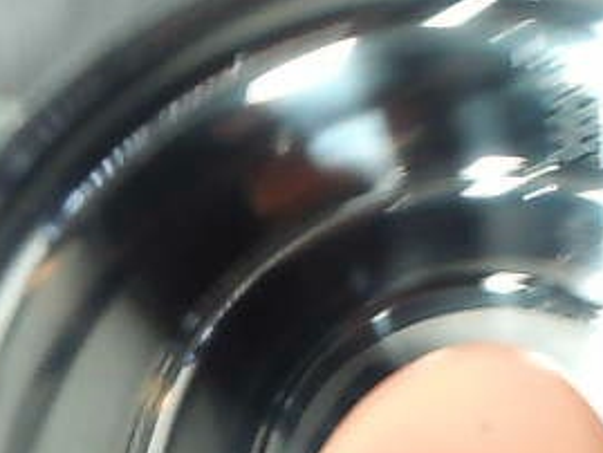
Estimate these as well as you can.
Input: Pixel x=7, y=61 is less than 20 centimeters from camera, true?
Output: No.
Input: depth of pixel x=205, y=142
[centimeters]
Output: Approx. 25 centimeters.
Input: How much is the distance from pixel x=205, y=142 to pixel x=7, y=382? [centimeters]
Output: Approx. 7 centimeters.
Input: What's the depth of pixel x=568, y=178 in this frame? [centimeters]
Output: Approx. 25 centimeters.
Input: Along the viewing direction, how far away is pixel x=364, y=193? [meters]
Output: Approx. 0.27 meters.
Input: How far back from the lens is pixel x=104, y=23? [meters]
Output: Approx. 0.44 meters.
